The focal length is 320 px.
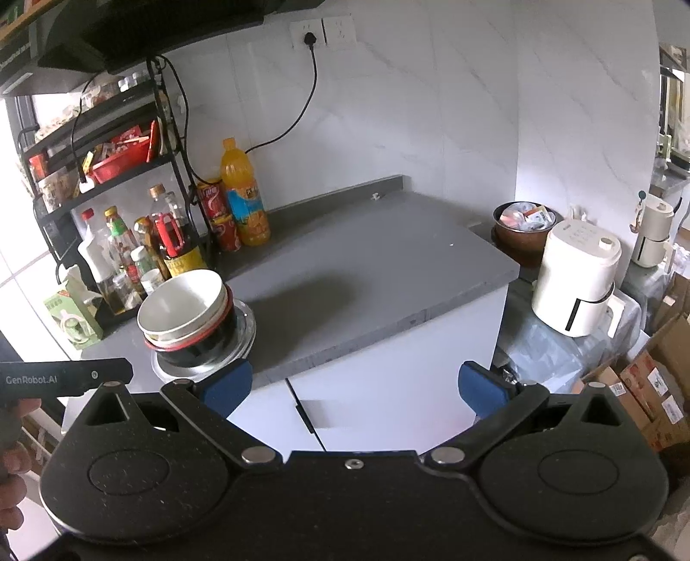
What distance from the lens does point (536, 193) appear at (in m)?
1.067

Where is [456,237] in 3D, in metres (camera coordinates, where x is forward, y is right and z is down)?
(0.693, 0.228, -0.103)

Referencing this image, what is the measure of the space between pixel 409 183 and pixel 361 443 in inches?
30.65

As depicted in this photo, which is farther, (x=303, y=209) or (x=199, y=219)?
(x=303, y=209)

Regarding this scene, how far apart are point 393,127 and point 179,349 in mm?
804

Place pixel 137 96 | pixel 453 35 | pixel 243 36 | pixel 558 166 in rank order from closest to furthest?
pixel 137 96 → pixel 243 36 → pixel 453 35 → pixel 558 166

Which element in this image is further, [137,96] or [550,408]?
[137,96]

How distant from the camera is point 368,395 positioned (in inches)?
24.38

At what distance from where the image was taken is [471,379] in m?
0.111

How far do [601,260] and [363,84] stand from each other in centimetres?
74.6

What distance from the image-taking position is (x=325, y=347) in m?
0.495

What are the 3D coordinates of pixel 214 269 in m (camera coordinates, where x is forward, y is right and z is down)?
(0.693, -0.331, -0.033)

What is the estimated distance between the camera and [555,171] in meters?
0.936

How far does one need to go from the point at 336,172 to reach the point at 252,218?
276 millimetres

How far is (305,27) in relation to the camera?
606 millimetres

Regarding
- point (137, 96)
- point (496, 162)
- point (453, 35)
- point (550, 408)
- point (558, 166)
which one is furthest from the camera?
point (496, 162)

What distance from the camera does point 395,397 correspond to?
2.179ft

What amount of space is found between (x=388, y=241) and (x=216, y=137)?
0.507 meters

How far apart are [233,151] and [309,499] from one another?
76.9cm

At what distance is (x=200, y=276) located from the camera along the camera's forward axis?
19.22 inches

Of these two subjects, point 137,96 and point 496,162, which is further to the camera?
point 496,162

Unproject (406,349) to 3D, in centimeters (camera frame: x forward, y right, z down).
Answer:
(57.9, 9.4, 12.4)

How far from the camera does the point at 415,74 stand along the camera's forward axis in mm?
778
